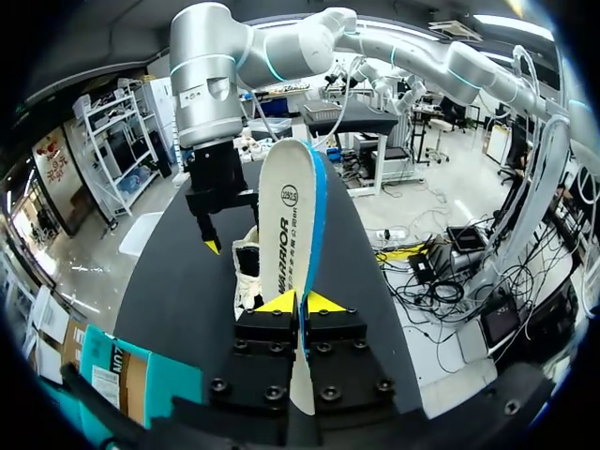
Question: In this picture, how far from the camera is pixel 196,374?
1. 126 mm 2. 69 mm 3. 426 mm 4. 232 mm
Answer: 4. 232 mm

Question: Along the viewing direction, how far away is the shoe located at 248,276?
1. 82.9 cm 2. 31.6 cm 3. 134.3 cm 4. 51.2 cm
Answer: 2. 31.6 cm

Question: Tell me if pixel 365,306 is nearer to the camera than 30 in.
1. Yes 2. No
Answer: 1. Yes

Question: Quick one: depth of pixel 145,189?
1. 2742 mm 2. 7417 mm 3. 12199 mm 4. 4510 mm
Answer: 1. 2742 mm

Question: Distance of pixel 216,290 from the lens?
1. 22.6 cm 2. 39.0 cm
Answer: 2. 39.0 cm

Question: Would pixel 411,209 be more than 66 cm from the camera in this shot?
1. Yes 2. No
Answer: 1. Yes

